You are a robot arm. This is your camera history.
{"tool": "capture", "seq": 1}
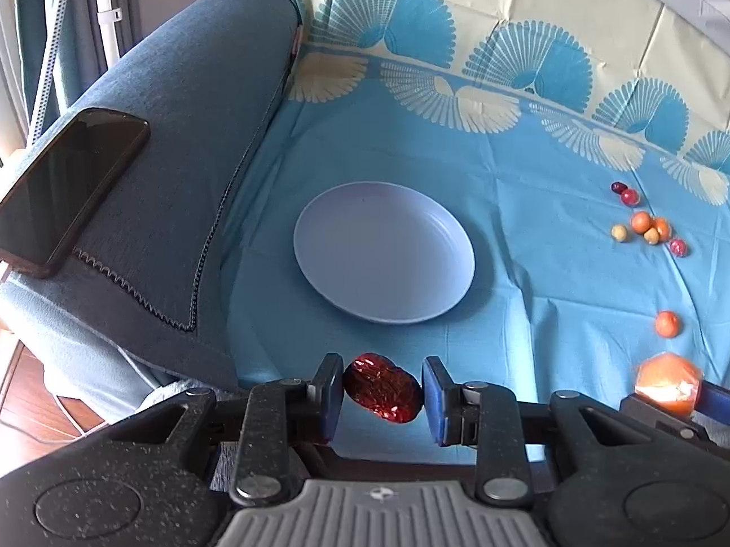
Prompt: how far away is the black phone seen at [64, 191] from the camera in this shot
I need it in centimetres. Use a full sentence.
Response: The black phone seen at [64, 191] sits 23.0 cm from the camera.

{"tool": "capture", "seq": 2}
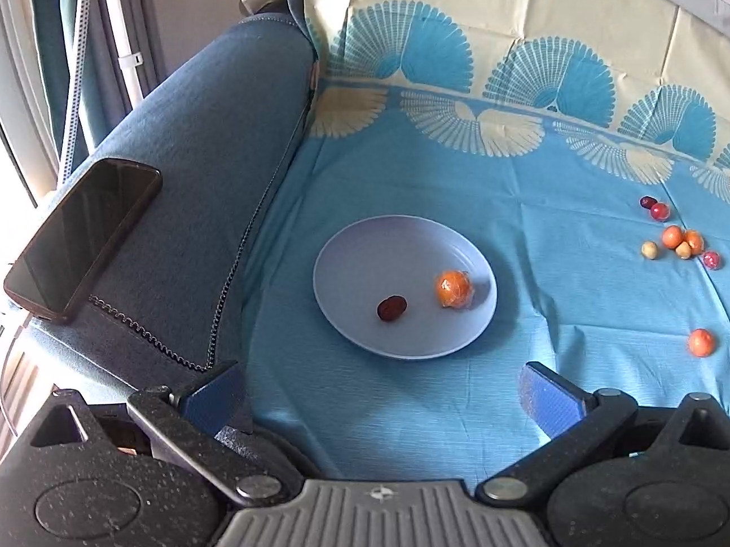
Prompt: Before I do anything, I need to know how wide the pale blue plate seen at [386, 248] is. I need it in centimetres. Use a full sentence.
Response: Width-wise, the pale blue plate seen at [386, 248] comes in at 19.6 cm.

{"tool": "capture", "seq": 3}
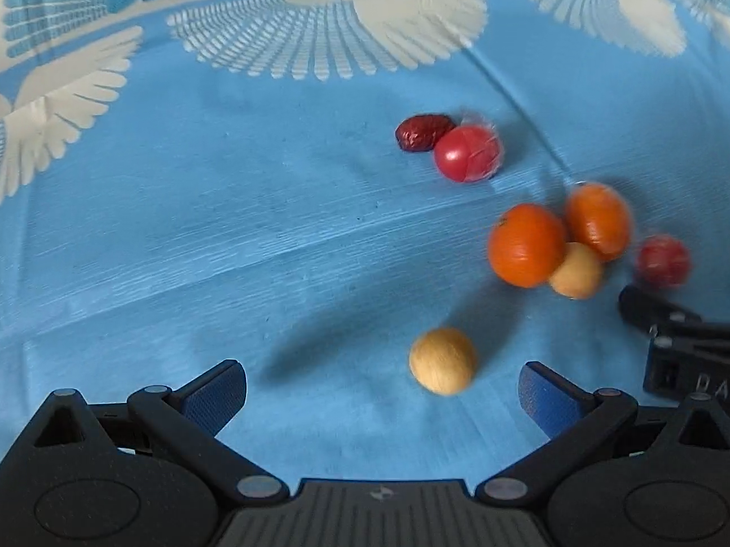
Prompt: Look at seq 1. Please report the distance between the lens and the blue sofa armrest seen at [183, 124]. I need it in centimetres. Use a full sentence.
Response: The blue sofa armrest seen at [183, 124] appears at a camera distance of 34.0 cm.

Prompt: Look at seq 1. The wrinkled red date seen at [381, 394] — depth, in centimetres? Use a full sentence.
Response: In camera coordinates, the wrinkled red date seen at [381, 394] has a depth of 13.2 cm.

